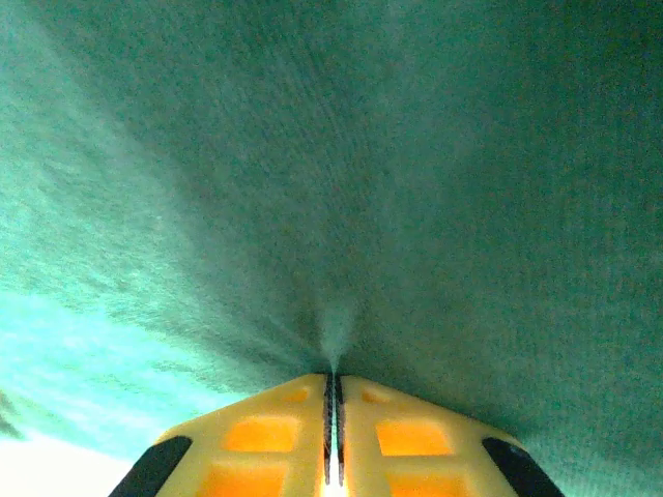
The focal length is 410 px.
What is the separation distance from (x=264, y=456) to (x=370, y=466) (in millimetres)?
15

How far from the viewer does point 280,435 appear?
0.234 ft

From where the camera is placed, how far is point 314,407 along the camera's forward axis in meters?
0.07

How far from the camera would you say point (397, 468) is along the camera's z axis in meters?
0.06

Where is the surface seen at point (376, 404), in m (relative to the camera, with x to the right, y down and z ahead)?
(0.009, 0.029, 0.074)

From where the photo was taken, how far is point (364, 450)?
0.06m

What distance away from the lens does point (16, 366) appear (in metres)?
0.14

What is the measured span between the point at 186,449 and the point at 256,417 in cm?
1.3

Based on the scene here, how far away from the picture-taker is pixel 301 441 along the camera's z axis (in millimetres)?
63

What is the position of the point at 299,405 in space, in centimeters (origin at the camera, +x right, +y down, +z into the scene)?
(-0.5, 2.9, 7.4)

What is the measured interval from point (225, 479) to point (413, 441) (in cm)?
3.3

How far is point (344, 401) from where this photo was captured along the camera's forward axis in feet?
0.25

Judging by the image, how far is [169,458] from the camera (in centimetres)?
5.8

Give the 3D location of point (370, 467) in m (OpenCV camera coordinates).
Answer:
(0.006, 0.030, 0.056)

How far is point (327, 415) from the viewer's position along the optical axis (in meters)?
0.07
